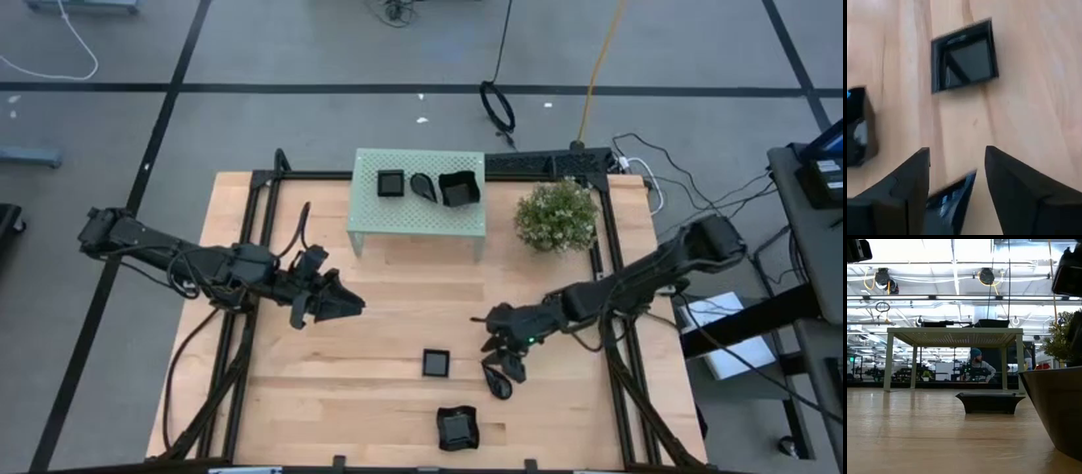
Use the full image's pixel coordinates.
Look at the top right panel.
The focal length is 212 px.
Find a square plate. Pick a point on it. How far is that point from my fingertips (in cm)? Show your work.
Where the fingertips would meet: at (955, 154), depth ≈ 10.9 cm
Square plate: at (965, 56), depth ≈ 20.0 cm
Ahead = object depth − fingertip depth = 20.0 − 10.9 = 9.1 cm
Right of the fingertips ≈ 1.9 cm
Down from the fingertips ≈ -7.7 cm
Total distance = √(ahead² + right² + down²) = √(9.1² + 1.9² + (-7.7)²) = 12.1 cm
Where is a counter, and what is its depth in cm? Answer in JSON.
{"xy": [1052, 85], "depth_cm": 16.2}
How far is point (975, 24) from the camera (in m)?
0.201
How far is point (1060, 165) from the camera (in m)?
0.144
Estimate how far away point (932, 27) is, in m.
0.242
